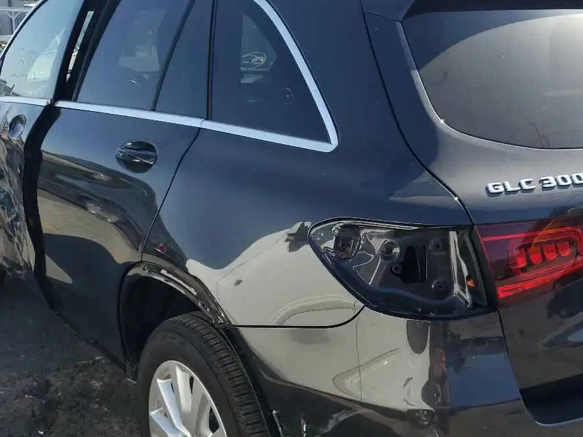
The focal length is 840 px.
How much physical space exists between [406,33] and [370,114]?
9.4 inches

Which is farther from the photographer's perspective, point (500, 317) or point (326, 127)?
point (326, 127)

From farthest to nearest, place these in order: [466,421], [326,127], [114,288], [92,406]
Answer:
[92,406] → [114,288] → [326,127] → [466,421]

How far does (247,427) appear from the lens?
2.21m

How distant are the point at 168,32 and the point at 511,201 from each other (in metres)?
1.55

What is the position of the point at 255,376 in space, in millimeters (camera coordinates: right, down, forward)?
(-95, 418, 2210)

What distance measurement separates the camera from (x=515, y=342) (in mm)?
1827

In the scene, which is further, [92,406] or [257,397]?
[92,406]

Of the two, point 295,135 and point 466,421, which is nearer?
point 466,421

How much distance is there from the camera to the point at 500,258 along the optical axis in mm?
1812

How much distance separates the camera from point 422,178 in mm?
1858

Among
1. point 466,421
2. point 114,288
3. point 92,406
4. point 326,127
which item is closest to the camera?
point 466,421

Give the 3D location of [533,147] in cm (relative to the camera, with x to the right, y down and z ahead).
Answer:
(58, -17, 197)

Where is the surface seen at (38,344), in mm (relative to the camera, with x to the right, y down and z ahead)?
(-1347, 680, 4603)

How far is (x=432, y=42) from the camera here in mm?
2090

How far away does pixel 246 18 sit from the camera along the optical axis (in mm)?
2554

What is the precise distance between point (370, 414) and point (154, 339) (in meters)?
0.98

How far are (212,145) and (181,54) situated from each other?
493 mm

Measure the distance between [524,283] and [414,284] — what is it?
25 cm

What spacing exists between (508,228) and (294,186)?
0.57 m

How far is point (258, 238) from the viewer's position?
2162mm

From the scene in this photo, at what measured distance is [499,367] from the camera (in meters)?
1.81

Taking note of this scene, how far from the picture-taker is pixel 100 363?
4358mm
